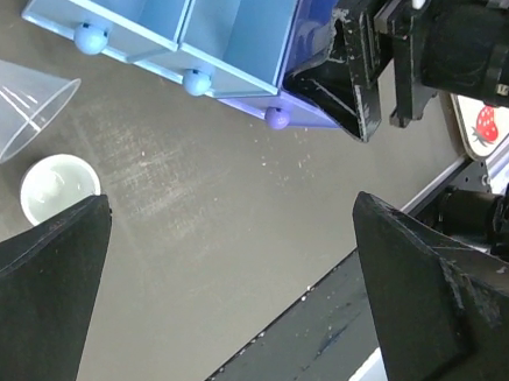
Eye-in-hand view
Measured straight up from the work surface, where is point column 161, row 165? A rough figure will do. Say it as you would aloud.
zero millimetres
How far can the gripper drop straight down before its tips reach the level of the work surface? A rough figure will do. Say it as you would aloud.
one hundred eighty-two millimetres
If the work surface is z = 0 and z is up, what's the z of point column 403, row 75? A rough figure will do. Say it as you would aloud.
one hundred fifty-five millimetres
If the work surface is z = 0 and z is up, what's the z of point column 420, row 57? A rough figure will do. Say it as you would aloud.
one hundred sixty-three millimetres
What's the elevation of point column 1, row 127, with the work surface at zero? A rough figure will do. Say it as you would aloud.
twenty-six millimetres
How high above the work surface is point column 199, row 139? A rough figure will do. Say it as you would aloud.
zero millimetres
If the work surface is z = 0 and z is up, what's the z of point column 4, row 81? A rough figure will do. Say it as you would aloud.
twenty-eight millimetres
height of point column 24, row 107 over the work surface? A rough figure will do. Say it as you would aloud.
thirty-nine millimetres
